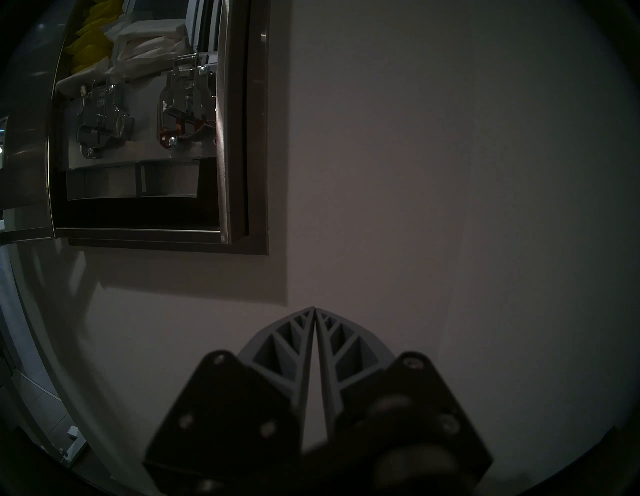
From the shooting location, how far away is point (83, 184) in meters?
0.278

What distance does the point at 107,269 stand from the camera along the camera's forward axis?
1.104 feet

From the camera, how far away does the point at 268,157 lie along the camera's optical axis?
0.286 meters

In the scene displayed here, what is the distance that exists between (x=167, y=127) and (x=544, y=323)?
1.859 ft

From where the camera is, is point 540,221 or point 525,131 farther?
point 540,221

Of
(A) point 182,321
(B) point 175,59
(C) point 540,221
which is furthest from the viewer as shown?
(A) point 182,321

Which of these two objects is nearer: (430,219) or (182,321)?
(430,219)

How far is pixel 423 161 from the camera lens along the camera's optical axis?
0.909 ft

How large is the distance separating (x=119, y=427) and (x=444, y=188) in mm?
807

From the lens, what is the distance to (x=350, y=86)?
0.263 m

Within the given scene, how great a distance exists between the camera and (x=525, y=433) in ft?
1.203

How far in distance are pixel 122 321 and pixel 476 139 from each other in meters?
0.579

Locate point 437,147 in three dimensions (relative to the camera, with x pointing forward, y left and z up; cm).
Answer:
(27.2, -14.3, 11.6)

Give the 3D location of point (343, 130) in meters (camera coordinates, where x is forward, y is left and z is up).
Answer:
(0.275, -0.032, 0.134)

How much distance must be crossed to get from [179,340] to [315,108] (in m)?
0.384

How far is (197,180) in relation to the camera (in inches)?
10.50

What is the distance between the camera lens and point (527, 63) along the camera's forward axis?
0.233m

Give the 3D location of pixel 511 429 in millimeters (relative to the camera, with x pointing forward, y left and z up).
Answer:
(363, -380, -356)

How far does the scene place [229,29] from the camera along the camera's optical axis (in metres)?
0.206

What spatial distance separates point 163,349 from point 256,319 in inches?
7.02

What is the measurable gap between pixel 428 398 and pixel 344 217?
0.823ft

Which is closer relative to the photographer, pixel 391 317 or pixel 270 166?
pixel 270 166

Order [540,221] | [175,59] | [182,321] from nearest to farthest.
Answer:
1. [175,59]
2. [540,221]
3. [182,321]
